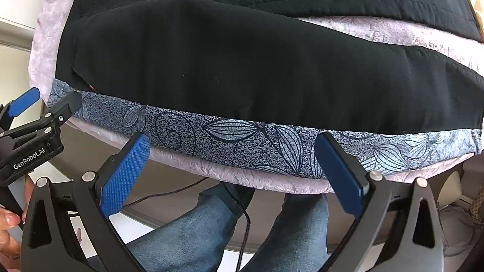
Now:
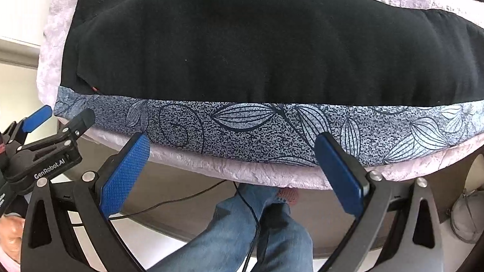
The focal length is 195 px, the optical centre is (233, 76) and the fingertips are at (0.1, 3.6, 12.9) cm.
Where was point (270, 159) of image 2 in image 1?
[250, 166]
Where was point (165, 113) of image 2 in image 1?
[161, 119]
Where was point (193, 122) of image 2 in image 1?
[187, 130]
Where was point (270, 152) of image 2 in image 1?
[251, 161]
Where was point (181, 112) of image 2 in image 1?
[177, 120]
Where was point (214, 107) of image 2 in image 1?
[207, 120]
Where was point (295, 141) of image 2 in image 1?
[272, 153]
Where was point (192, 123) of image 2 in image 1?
[185, 131]
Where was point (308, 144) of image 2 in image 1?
[283, 157]
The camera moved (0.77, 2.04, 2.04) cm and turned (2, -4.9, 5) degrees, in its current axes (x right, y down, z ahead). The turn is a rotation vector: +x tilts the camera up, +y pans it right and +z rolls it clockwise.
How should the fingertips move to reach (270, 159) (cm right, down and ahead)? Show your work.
In image 1: (250, 166)
Lens distortion: too large to triangulate
Depth by eye ≈ 12.0 cm
Right of the camera ≈ 2.5 cm
Down from the camera ≈ 5.5 cm
Offset = (right, down, depth) - fingertips = (2.5, 5.5, 12.0) - (0.1, 3.6, 12.9) = (2.4, 1.9, -0.9) cm
Between the fingers? maybe
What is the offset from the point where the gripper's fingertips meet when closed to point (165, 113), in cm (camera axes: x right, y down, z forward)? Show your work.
In image 1: (161, 119)
Lens distortion: small
Corrected for the turn = (161, 119) rotated by (-2, 4.9, -5) degrees = (183, 130)
Parallax in x = 183 - 165 = 18 px
Pixels from centre = 183 - 233 = -50 px
Depth = (focal length · move right - pixels from centre · move ahead) / parallax = (195 · 0.77 - (-50) · 2.04) / 18 = (150.15 - (-102)) / 18 = 252.15 / 18 = 14.0 cm
Right of the camera ≈ -5.1 cm
Down from the camera ≈ 2.8 cm
Offset = (right, down, depth) - fingertips = (-5.1, 2.8, 14.0) - (0.1, 3.6, 12.9) = (-5.2, -0.8, 1.1) cm
Between the fingers? no
